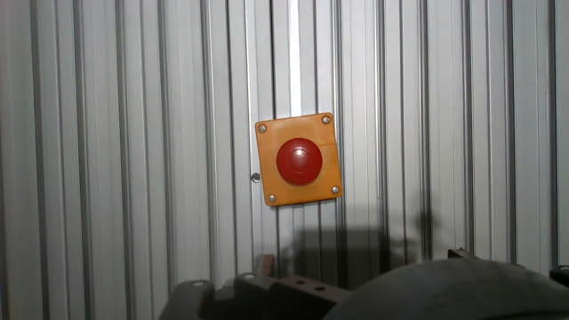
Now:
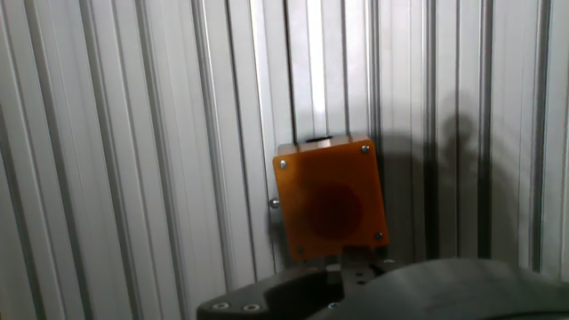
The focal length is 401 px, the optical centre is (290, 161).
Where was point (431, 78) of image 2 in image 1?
[383, 78]
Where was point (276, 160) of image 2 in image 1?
[257, 126]
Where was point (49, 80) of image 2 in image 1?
[83, 77]
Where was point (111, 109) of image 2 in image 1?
[130, 101]
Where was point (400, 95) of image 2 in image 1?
[360, 91]
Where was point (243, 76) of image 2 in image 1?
[236, 75]
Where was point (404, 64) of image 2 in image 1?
[361, 67]
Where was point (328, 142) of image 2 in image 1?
[301, 120]
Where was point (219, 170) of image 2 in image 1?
[214, 151]
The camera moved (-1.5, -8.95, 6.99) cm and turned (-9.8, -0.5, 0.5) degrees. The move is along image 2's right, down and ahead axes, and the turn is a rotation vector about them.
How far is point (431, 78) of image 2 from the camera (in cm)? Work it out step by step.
Match in image 1: (383, 78)
Lens distortion: small
Corrected for the turn = (383, 78) rotated by (9.8, 0.5, -0.5) degrees = (391, 2)
Disparity in y = 2 - 78 = -76 px
Pixels from centre = 2 - 161 = -159 px
Depth = (focal length * move down - pixels from centre * move ahead) / disparity = (401 * (-8.95) - (-159) * 6.99) / (-76) = (-3588.95 - (-1111.41)) / (-76) = -2477.54 / (-76) = 32.6 cm
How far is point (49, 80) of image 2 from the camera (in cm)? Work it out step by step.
Match in image 1: (83, 77)
Lens distortion: small
Corrected for the turn = (83, 77) rotated by (9.8, 0.5, -0.5) degrees = (76, 4)
Disparity in y = 4 - 80 = -76 px
Pixels from centre = 4 - 161 = -157 px
Depth = (focal length * move down - pixels from centre * move ahead) / disparity = (401 * (-8.95) - (-157) * 6.99) / (-76) = (-3588.95 - (-1097.43)) / (-76) = -2491.52 / (-76) = 32.8 cm
